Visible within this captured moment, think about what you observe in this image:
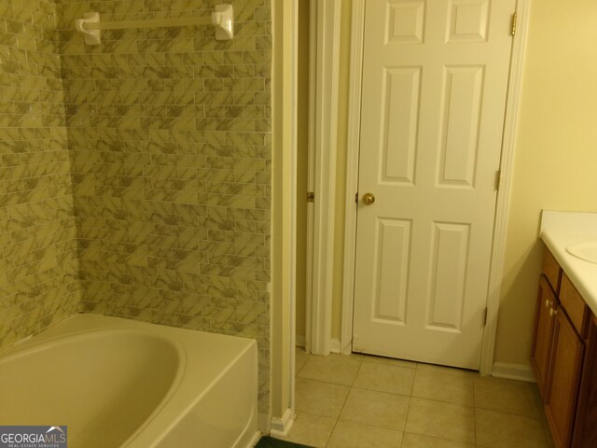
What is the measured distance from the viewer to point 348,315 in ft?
8.98

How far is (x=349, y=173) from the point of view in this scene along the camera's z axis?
2572 mm

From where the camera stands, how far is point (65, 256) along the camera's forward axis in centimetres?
205

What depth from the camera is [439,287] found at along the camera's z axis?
256 centimetres

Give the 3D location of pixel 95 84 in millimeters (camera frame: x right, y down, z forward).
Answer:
(-833, -573, 1942)

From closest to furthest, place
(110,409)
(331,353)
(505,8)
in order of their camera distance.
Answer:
(110,409)
(505,8)
(331,353)

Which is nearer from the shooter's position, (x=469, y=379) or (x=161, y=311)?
(x=161, y=311)

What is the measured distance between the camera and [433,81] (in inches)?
93.2

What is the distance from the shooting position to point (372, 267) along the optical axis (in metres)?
2.66

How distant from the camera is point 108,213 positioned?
6.70ft

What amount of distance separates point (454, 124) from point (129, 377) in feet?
6.22

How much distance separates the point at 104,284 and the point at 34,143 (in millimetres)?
664

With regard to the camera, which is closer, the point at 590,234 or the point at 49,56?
the point at 49,56

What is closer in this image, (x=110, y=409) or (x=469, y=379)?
(x=110, y=409)

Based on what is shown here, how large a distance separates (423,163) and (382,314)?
2.87 ft

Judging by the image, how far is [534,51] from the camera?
2.22 m

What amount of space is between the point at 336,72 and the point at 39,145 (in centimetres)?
143

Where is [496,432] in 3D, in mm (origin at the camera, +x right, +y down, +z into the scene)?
(874, 920, 2086)

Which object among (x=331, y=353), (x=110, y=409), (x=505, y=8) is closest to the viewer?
(x=110, y=409)

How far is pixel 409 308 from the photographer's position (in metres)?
2.64

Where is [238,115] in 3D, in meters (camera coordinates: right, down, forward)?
(-0.23, -0.41, 1.80)

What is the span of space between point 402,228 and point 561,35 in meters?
1.17

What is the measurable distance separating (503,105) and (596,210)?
0.67 m
